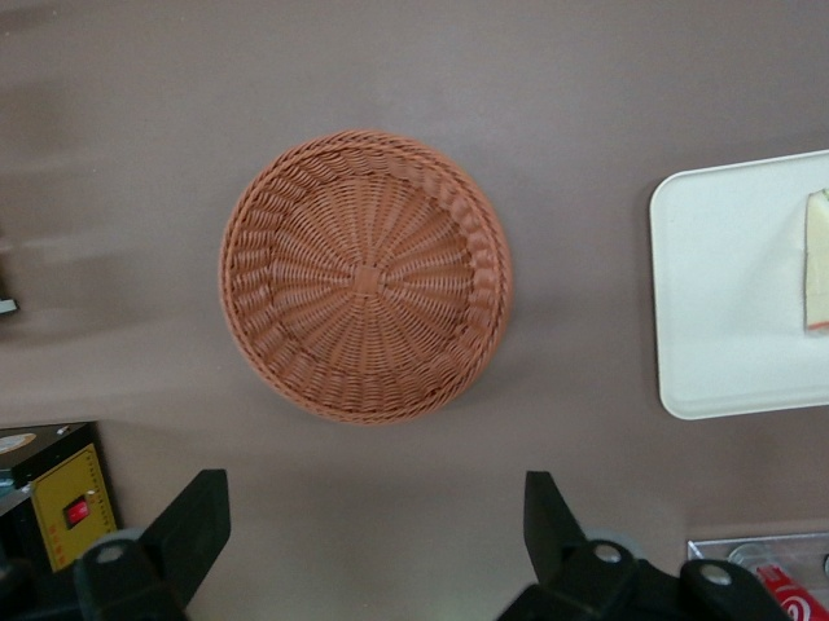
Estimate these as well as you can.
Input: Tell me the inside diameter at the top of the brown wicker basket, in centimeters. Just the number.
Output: 27.4
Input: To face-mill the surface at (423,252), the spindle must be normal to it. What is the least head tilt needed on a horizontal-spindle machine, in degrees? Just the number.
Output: 89
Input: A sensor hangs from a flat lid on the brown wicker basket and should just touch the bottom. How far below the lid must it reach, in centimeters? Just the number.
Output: 4.6
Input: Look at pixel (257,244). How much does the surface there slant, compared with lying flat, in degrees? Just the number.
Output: 58
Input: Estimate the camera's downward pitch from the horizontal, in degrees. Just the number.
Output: 78
